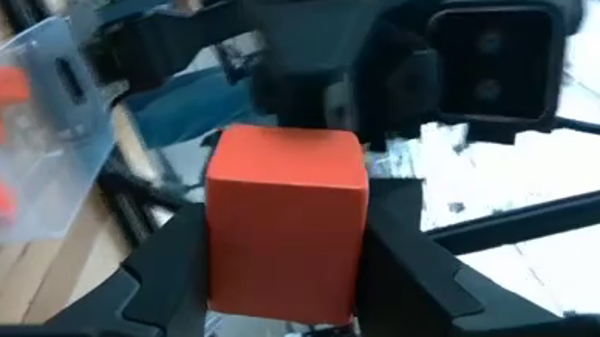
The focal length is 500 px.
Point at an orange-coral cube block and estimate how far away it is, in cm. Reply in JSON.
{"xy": [286, 223], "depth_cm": 9.2}
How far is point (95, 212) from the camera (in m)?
0.61
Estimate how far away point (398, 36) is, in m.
0.19
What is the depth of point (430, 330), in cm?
6.7
